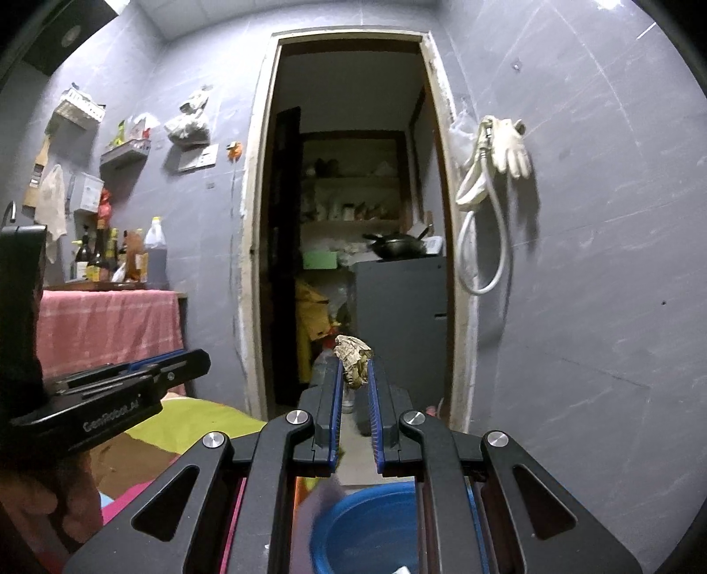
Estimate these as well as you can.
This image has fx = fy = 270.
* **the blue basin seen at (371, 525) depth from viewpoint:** 14 in
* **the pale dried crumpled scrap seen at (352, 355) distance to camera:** 5 in
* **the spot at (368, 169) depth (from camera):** 83 in
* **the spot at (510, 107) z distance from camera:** 23 in
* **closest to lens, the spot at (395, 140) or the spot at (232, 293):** the spot at (232, 293)
